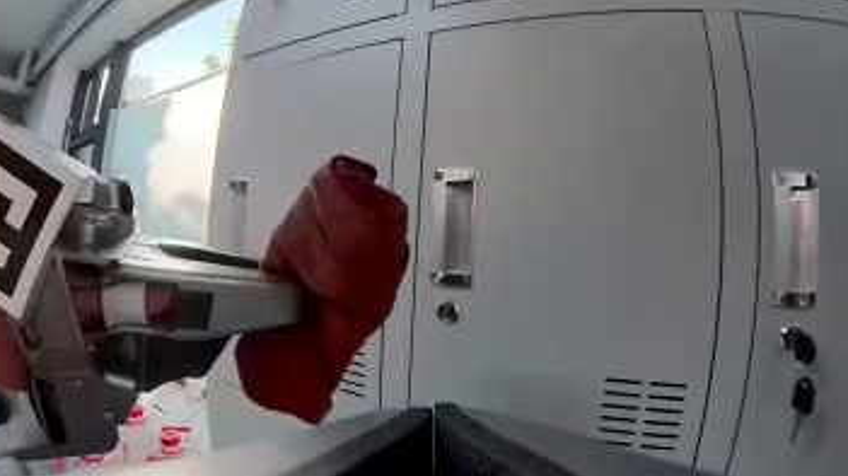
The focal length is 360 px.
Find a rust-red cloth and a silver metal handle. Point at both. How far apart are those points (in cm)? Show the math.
Rust-red cloth: pixel (339, 240), depth ≈ 15.3 cm
Silver metal handle: pixel (457, 206), depth ≈ 32.4 cm
Gap in the image plane ≈ 6.6 cm
Depth gap = 32.4 - 15.3 = 17.1 cm
Total distance = √(gap in the image plane² + depth gap²) = √(6.6² + 17.1²) = 18.3 cm
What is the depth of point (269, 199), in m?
0.41
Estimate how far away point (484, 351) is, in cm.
30.6
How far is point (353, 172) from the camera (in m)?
0.17
